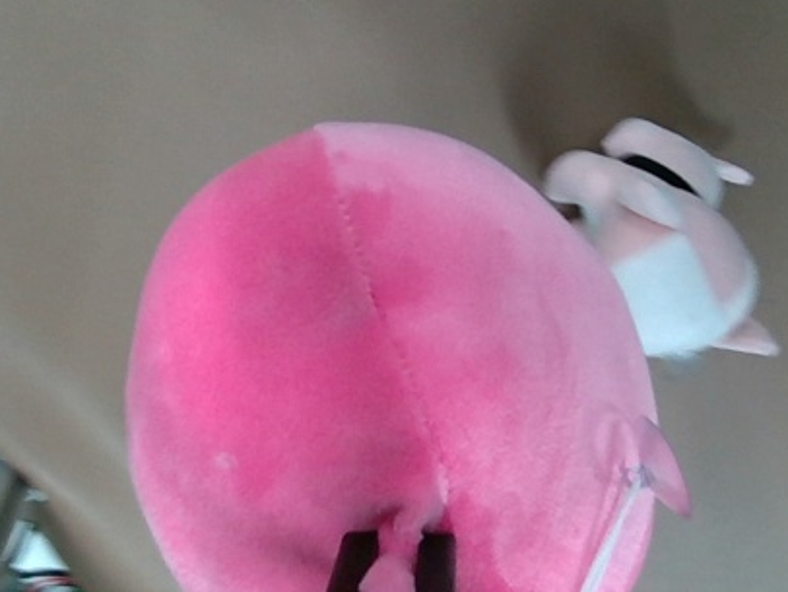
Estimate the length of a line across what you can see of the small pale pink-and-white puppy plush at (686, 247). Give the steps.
Actual size ~ 18.0 cm
Opposite edges: (613, 130), (752, 352)
Apparent size = sqrt((752 - 613)**2 + (352 - 130)**2) = 262 px
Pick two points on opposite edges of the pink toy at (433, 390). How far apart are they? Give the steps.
Actual size ~ 13.5 cm
Opposite edges: (165, 553), (613, 281)
Apparent size = sqrt((613 - 165)**2 + (553 - 281)**2) = 524 px
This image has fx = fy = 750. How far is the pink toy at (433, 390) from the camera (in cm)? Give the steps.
Depth = focal length * actual size / apparent size = 750 * 13.5 / 524 = 19.3 cm
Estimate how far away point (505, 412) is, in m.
0.173
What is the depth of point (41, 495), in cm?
61.9
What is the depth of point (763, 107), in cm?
55.8
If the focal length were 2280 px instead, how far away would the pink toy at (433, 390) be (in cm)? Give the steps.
Depth = focal length * actual size / apparent size = 2280 * 13.5 / 524 = 58.7 cm
